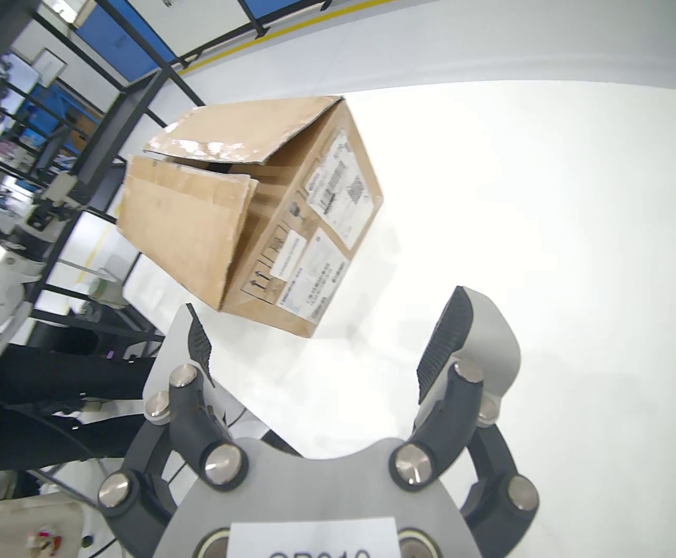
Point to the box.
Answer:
(252, 210)

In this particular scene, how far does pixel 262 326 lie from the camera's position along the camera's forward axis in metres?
0.400

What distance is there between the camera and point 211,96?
7.437ft

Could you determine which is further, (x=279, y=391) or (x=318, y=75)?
(x=318, y=75)

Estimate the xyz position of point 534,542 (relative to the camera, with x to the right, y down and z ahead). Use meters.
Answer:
(0.179, 0.224, 0.196)

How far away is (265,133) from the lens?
24.4 cm

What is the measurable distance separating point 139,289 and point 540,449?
2.518ft

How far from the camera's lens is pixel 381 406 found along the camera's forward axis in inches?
11.36

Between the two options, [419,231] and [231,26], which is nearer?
[419,231]

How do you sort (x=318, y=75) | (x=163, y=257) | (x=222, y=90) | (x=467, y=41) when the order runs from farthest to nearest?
(x=222, y=90) > (x=318, y=75) > (x=467, y=41) > (x=163, y=257)

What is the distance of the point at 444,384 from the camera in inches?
2.80

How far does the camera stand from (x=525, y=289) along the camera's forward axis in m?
0.261

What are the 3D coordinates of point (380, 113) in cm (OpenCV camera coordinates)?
(9.2, -29.8, 43.8)

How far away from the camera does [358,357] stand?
0.318 m

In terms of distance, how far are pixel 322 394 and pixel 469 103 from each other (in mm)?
469

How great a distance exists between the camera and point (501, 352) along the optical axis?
75mm

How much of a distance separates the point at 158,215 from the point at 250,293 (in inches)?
6.61

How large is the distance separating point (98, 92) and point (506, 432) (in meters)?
4.291
